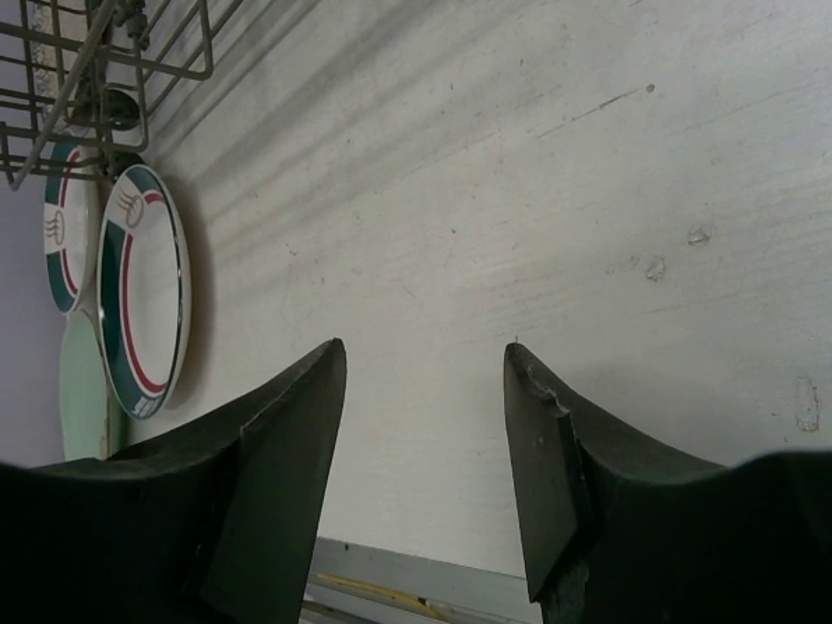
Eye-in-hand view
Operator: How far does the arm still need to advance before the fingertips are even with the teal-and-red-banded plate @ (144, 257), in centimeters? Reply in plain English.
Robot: Close to 23.7cm.
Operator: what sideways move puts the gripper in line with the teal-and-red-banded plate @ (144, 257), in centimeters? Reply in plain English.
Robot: Looks like 25.5cm left.
